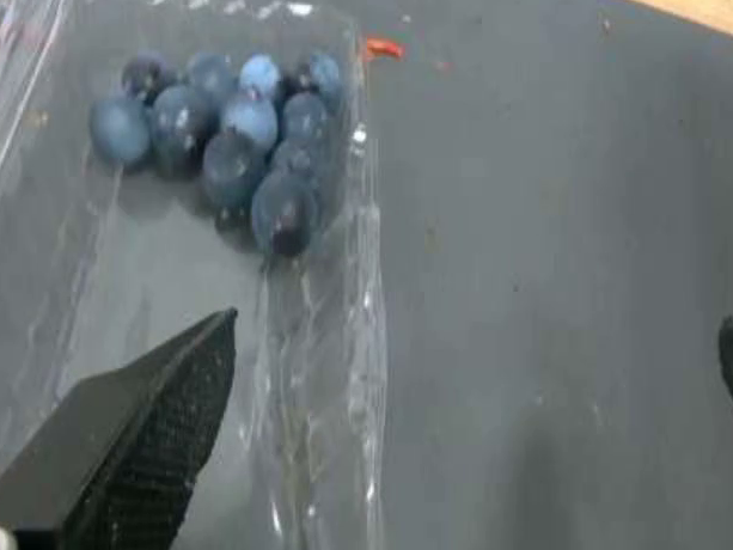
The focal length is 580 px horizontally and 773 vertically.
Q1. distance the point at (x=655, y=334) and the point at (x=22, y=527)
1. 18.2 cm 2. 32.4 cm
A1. 1

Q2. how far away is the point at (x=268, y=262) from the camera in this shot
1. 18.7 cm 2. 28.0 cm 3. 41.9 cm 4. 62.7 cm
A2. 1

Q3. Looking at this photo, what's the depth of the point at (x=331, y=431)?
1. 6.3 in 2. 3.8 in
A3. 1

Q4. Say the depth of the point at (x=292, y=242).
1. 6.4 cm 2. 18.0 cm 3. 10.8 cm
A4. 2

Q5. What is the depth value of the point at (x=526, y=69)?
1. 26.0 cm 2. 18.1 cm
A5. 1

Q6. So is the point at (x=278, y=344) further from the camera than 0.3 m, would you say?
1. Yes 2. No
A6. 2

